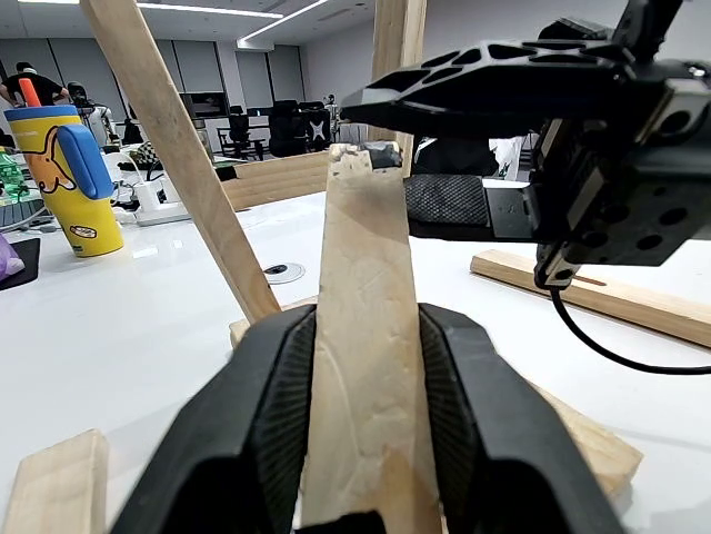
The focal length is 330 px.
From the viewpoint of this photo, the spot at 354,225 is 0.102 metres away.
In this image, the depth of the spot at 384,467 is roughly 0.068 metres.
The z-distance from the camera to the spot at 583,197 is 0.115 metres.
Of the spot at 662,134 and the spot at 669,245, the camera is farther from the spot at 669,245.
As for the spot at 347,365 and the spot at 558,283, the farther away is the spot at 558,283.
